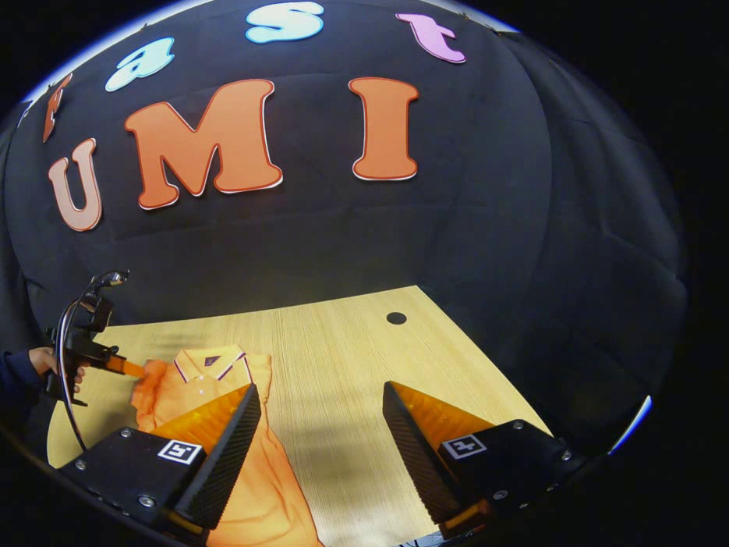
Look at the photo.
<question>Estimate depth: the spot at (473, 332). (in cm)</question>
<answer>84.0 centimetres</answer>
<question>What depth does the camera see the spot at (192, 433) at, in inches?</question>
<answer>2.6 inches</answer>
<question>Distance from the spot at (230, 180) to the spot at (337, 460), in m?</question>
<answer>0.618 metres</answer>
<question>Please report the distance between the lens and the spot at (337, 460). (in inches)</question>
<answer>10.4 inches</answer>
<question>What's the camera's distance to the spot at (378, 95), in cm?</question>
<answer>42.0 centimetres</answer>
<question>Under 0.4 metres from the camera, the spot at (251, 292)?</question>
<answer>No</answer>
